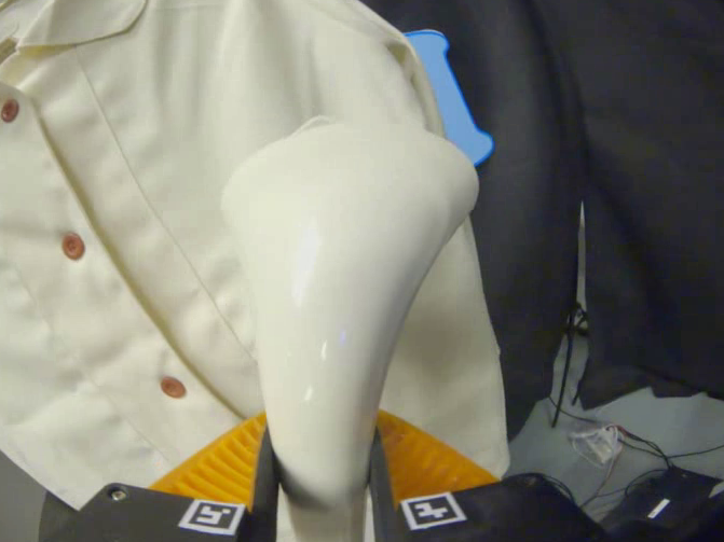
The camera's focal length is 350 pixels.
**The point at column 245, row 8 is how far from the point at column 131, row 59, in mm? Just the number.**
78

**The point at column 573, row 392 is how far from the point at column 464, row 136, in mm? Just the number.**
1053

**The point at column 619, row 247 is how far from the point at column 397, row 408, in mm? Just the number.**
834

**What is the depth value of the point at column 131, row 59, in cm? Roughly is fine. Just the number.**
13

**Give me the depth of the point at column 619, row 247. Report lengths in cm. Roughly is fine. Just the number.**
73

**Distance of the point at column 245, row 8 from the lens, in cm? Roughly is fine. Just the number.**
15

